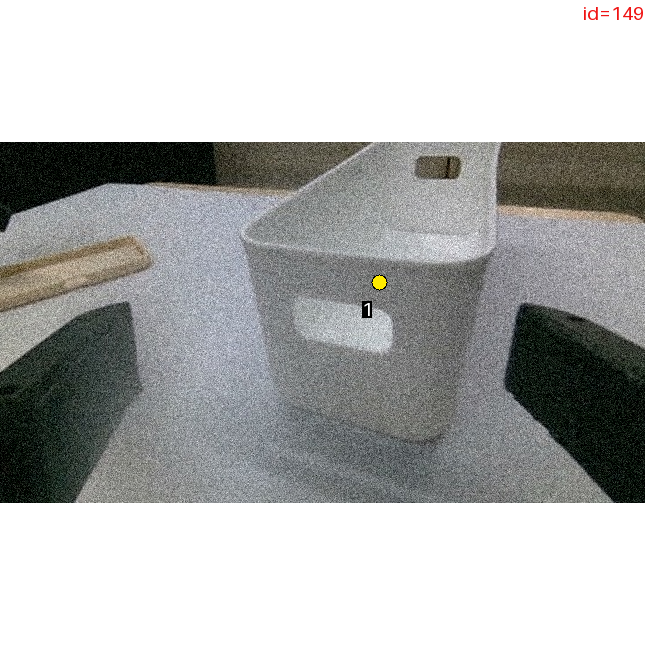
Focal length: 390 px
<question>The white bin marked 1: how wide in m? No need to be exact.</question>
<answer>0.09 metres.</answer>
